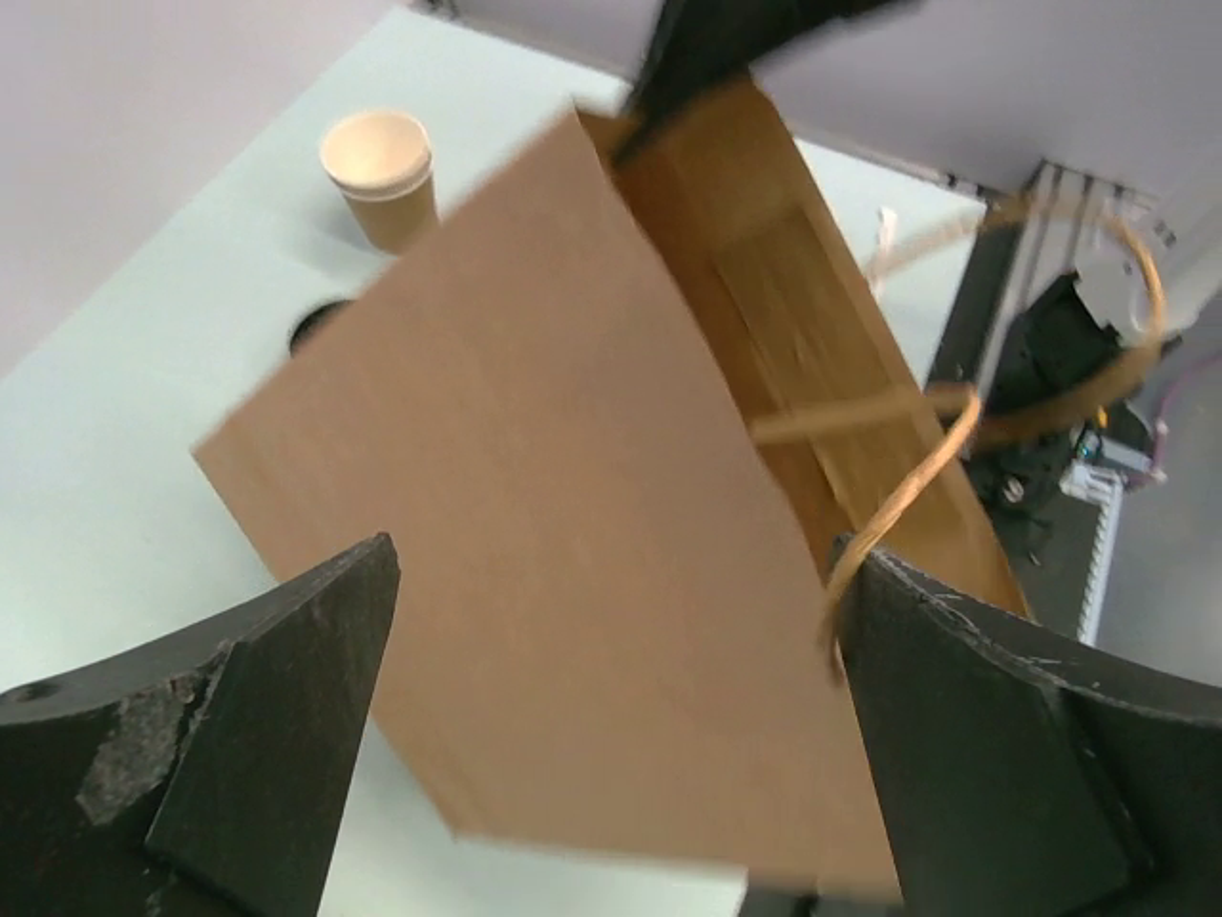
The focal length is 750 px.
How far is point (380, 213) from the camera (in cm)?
62.4
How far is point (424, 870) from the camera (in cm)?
46.3
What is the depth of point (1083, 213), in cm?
72.2
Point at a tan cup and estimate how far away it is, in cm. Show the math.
Location: (382, 172)
Opposite edges: (346, 201), (429, 148)
Size in pixels = sqrt((429 - 346)^2 + (201 - 148)^2) = 98 px
Physical size: about 8.2 cm
Distance from the camera = focal length * physical size / size in pixels = 750 * 8.2 / 98 = 62.8 cm
